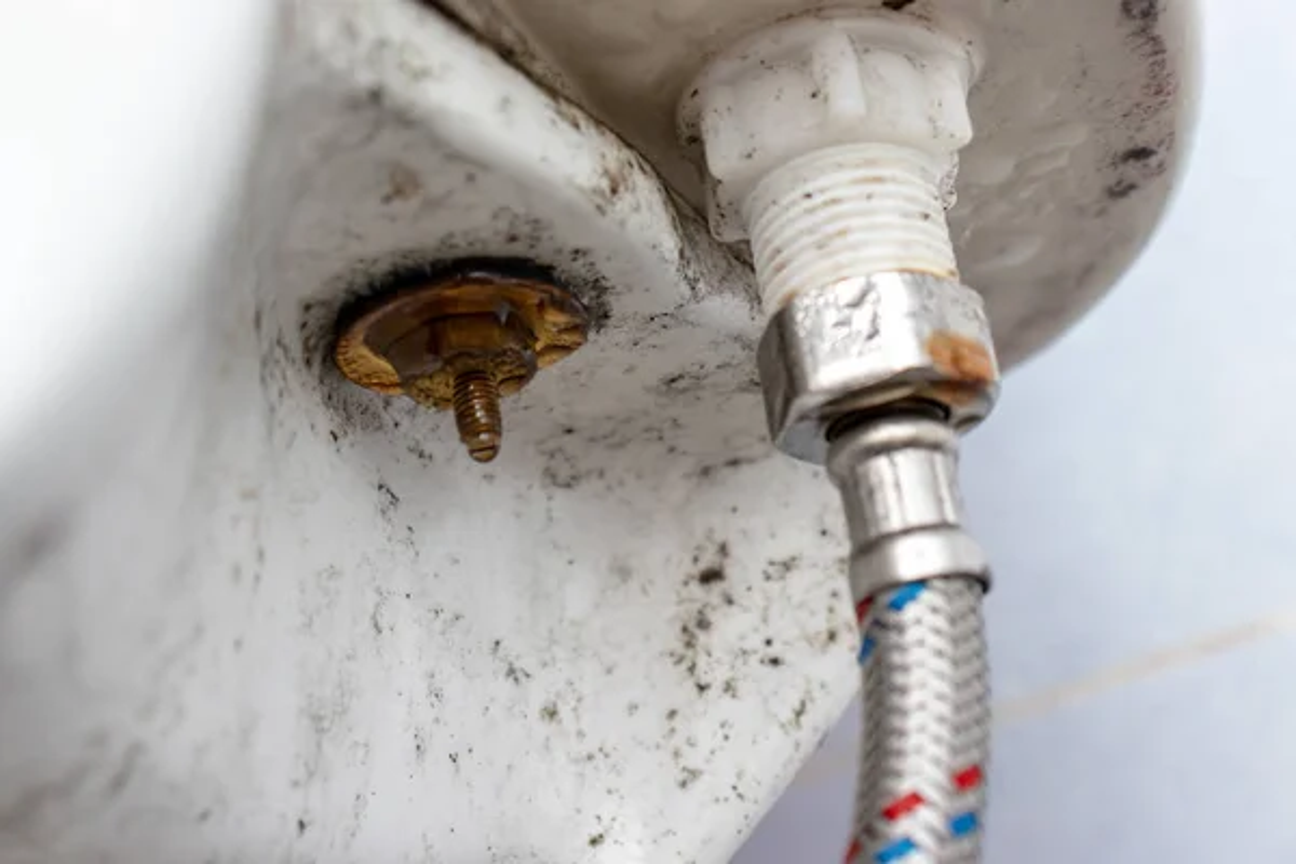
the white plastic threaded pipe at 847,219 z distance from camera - 21.9 centimetres
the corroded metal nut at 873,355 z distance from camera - 20.9 centimetres
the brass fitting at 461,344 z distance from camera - 22.6 centimetres
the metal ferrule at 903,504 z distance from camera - 20.7 centimetres
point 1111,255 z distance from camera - 27.8 centimetres
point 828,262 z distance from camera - 21.7 centimetres
